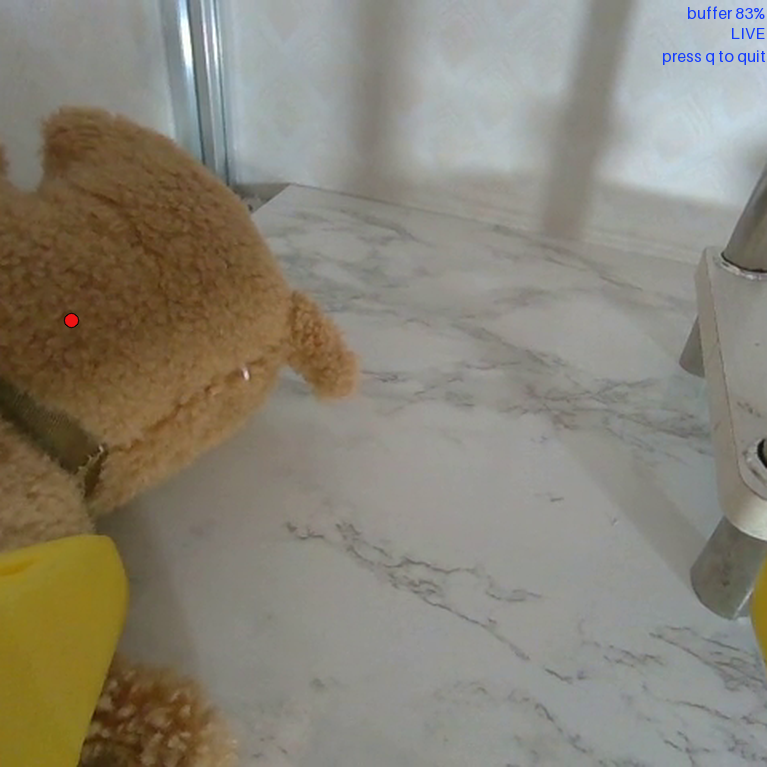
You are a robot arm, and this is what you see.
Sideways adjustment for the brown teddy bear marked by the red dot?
Left by 10 centimetres.
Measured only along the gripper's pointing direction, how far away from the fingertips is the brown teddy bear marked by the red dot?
Approx. 9 centimetres.
